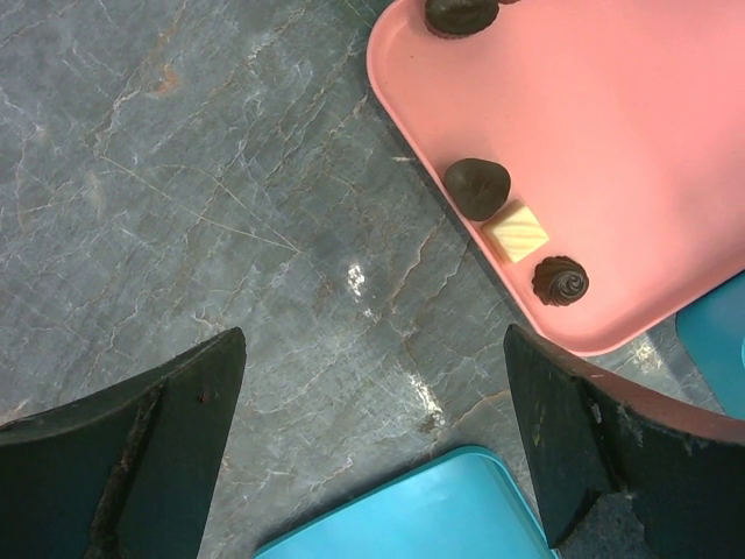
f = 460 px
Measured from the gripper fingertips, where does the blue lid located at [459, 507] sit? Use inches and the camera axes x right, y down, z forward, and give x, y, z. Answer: (2.0, 4.8, 5.3)
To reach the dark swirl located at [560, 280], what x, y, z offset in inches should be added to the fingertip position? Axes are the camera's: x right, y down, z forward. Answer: (3.9, -0.8, 3.7)
